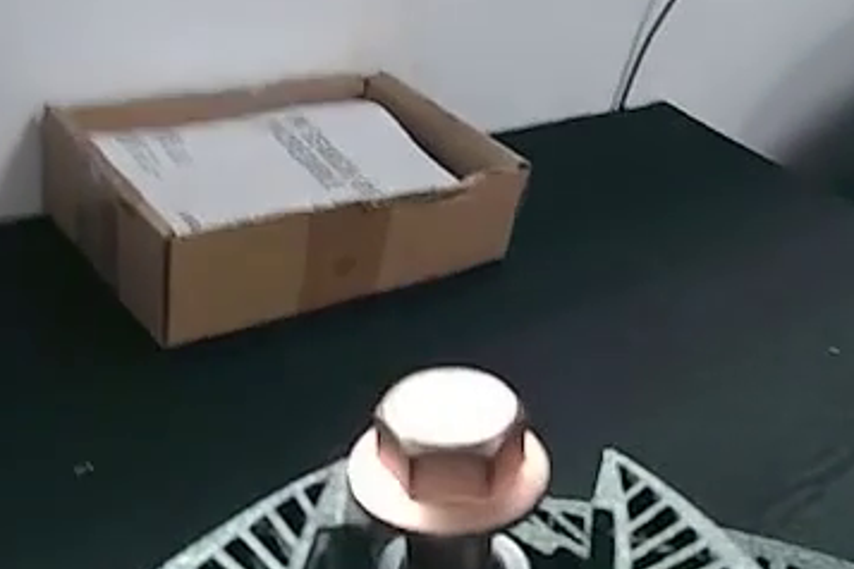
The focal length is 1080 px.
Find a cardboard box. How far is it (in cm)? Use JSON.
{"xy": [218, 280], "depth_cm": 40.5}
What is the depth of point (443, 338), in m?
0.451
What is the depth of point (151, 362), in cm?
39.3
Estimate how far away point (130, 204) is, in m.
0.398
